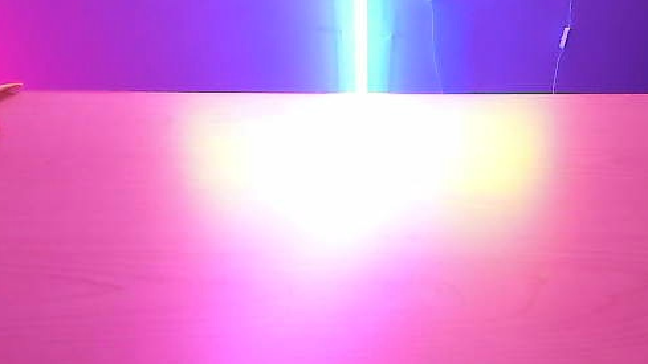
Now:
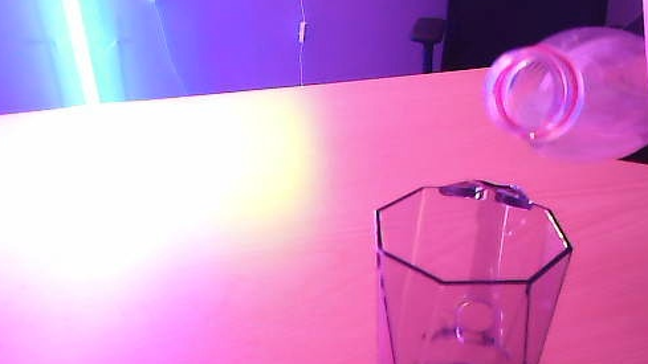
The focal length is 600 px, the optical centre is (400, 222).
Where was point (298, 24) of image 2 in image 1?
[563, 29]
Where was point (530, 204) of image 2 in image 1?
out of view
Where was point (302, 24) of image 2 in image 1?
[567, 29]
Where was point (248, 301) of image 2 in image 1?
[550, 305]
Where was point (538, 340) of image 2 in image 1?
out of view
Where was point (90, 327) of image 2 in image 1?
[406, 298]
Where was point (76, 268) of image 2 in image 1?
[390, 240]
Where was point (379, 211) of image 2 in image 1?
out of view
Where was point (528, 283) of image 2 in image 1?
out of view
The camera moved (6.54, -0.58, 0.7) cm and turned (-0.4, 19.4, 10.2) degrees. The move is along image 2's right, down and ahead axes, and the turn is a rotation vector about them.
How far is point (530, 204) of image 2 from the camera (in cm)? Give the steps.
Same point in image 1: out of view, so can't triangulate
Estimated depth ~ 26.9 cm
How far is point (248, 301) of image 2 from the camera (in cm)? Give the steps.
Same point in image 1: (550, 305)
Lens distortion: small
With the camera's turn undone = (550, 305) rotated by (0.4, -19.4, -10.2) degrees = (356, 289)
Shift in x = 356 - 248 = 108 px
Pixels from centre = 356 - 400 = -44 px
Depth = (focal length * move right - pixels from centre * move ahead) / shift = (600 * 6.54 - (-44) * 0.7) / 108 = (3924 - (-30.8)) / 108 = 3954.8 / 108 = 36.6 cm
